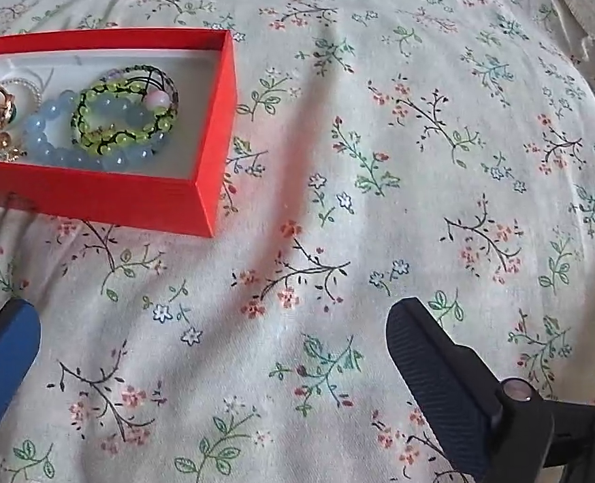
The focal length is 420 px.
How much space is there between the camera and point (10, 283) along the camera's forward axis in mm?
195

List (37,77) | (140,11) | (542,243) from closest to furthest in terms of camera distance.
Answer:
1. (37,77)
2. (542,243)
3. (140,11)

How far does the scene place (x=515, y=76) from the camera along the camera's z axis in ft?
0.92

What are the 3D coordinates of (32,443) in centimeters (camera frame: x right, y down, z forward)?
(-11.9, 10.3, 15.5)

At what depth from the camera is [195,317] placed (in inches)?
7.82

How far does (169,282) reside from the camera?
0.20m

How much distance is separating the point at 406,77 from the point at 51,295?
10.30 inches

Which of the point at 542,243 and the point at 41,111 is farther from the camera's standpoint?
the point at 542,243

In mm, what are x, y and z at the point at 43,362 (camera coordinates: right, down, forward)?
(-121, 64, 173)

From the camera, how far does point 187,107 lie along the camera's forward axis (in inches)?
7.49

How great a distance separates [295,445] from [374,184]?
0.475 feet

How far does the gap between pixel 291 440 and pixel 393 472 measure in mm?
53

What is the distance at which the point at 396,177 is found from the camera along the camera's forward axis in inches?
9.42

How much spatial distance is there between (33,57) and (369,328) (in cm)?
24.9

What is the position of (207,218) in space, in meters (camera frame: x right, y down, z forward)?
(-0.042, -0.011, 0.191)

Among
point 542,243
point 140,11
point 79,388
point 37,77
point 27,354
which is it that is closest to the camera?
point 27,354

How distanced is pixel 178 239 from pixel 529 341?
0.20 meters

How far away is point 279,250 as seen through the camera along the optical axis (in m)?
0.21

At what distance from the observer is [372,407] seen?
0.19m

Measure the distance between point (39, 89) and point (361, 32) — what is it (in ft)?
0.75

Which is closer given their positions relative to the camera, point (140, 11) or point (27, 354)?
point (27, 354)

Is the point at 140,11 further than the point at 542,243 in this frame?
Yes

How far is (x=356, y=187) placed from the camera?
0.23 meters
